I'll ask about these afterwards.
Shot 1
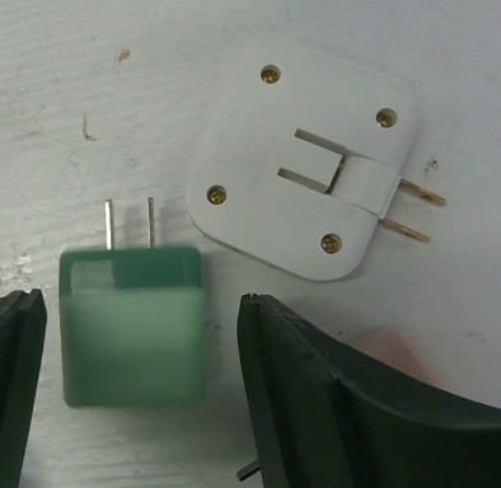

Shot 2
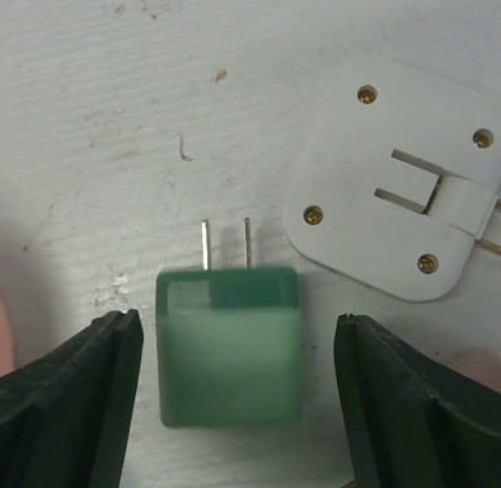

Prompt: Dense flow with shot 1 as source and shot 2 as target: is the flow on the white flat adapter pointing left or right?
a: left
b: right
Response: b

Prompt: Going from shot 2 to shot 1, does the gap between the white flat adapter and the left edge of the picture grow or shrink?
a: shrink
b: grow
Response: a

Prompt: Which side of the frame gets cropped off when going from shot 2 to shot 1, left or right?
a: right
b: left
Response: b

